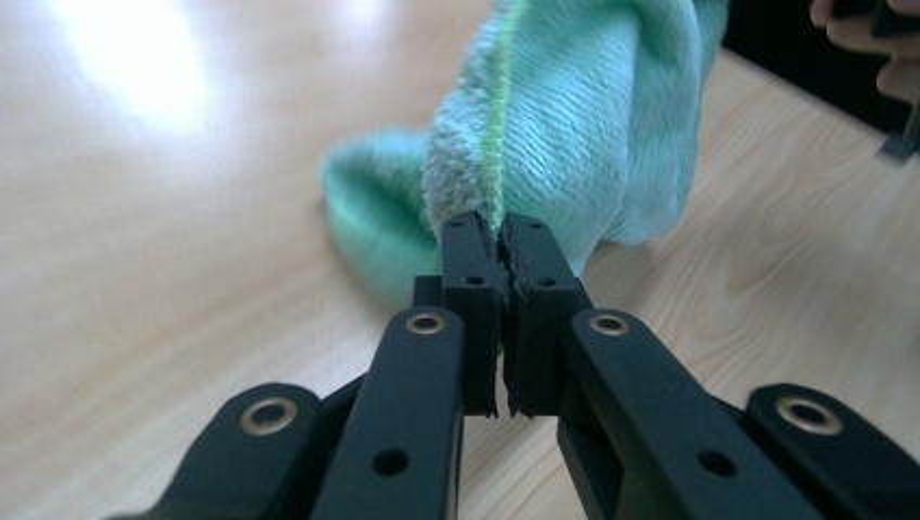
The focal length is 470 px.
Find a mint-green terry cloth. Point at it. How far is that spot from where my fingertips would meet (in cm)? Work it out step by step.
Where the fingertips would meet: pixel (480, 239), depth ≈ 10.8 cm
Mint-green terry cloth: pixel (560, 139), depth ≈ 13.7 cm
Ahead = object depth − fingertip depth = 13.7 − 10.8 = 2.9 cm
Right of the fingertips ≈ 2.5 cm
Down from the fingertips ≈ -3.0 cm
Straight-line distance = √(ahead² + right² + down²) = √(2.9² + 2.5² + (-3.0)²) = 4.9 cm
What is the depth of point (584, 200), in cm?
14.5
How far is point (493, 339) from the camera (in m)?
0.083
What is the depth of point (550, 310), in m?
0.082
